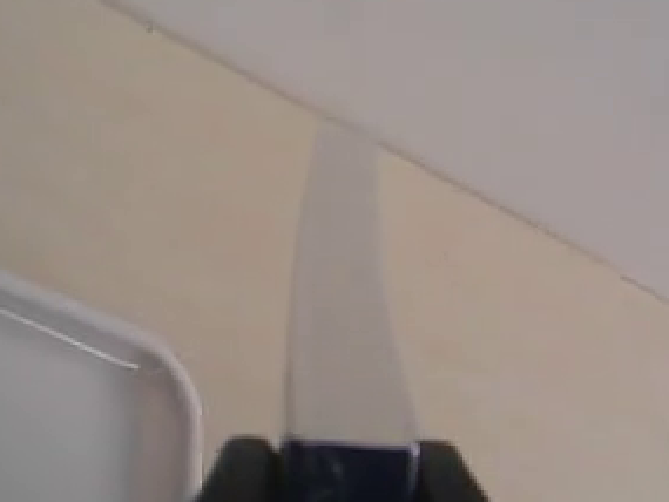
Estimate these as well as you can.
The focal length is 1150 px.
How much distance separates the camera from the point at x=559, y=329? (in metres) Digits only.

0.619

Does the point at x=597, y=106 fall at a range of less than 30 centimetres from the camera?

no

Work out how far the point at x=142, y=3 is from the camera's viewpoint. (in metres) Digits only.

0.482

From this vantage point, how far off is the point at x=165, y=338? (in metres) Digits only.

0.411

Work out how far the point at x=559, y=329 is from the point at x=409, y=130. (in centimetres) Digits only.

14.2

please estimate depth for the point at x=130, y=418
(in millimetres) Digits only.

377

